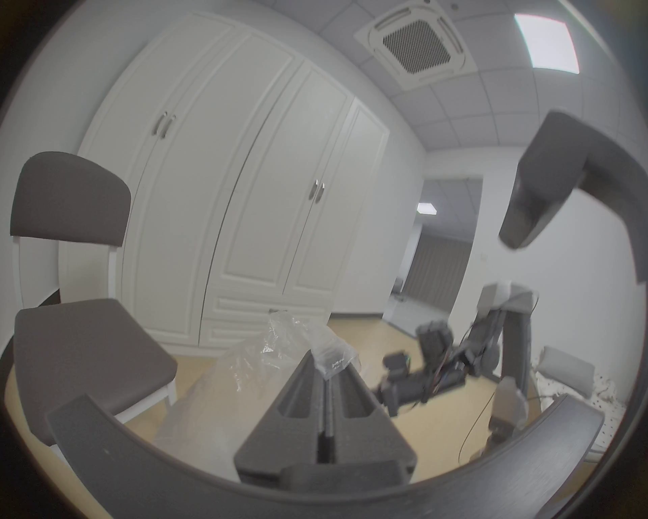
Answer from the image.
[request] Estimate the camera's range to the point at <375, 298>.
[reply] Measured from the camera, the point at <375, 298> is 243 centimeters away.
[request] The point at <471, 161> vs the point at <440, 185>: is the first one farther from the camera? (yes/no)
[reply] no
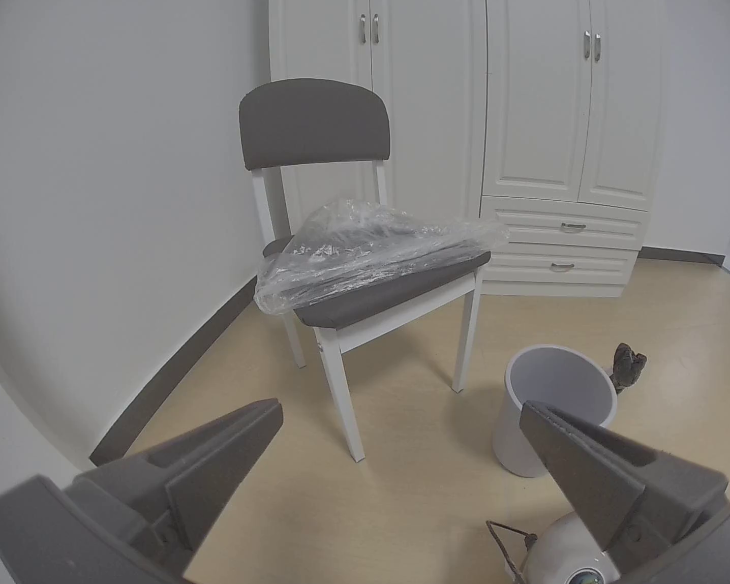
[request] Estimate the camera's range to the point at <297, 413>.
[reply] Measured from the camera, the point at <297, 413> is 69 centimeters away.
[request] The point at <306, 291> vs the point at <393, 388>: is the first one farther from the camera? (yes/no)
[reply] no
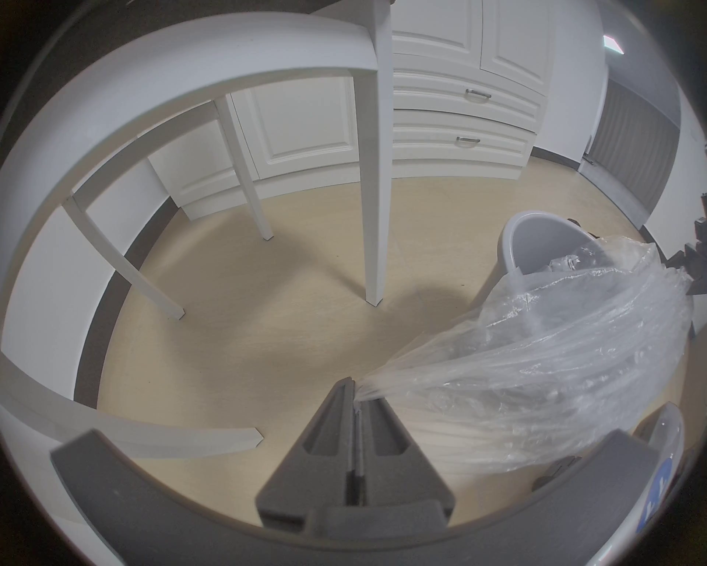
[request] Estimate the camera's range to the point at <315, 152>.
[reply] Measured from the camera, the point at <315, 152> is 57 centimeters away.
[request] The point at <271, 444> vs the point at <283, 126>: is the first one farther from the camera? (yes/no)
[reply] no
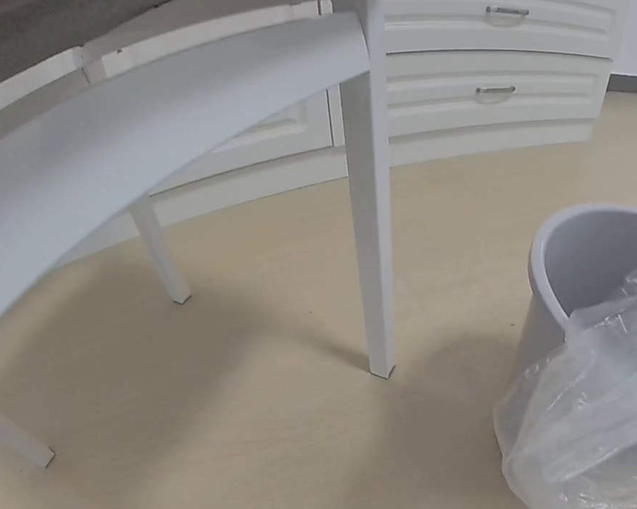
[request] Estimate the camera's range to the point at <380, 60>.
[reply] Measured from the camera, the point at <380, 60> is 24 centimeters away.
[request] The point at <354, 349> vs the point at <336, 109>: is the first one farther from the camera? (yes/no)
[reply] no
